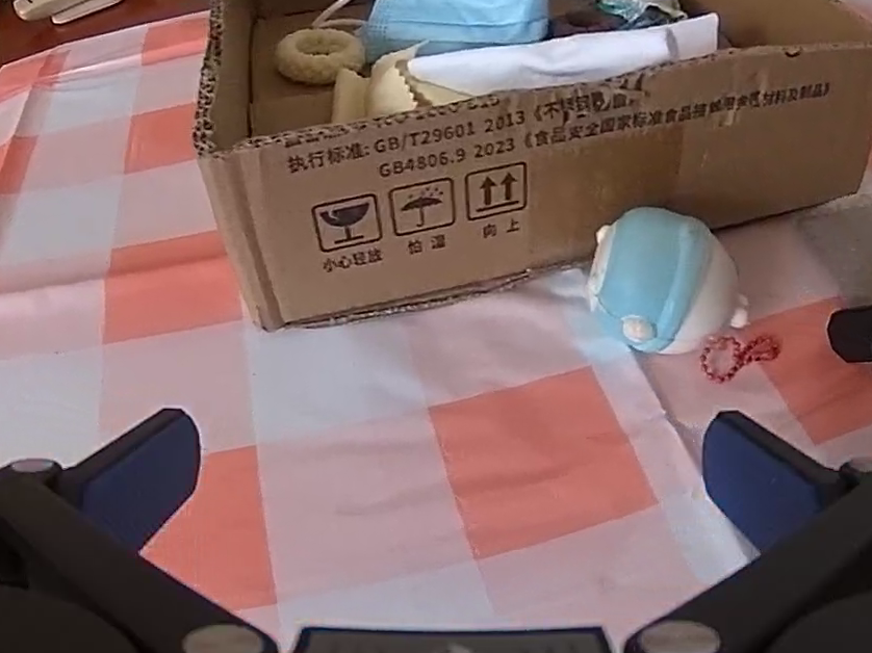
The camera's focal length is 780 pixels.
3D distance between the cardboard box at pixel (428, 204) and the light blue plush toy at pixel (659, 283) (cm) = 8
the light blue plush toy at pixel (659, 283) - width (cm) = 4
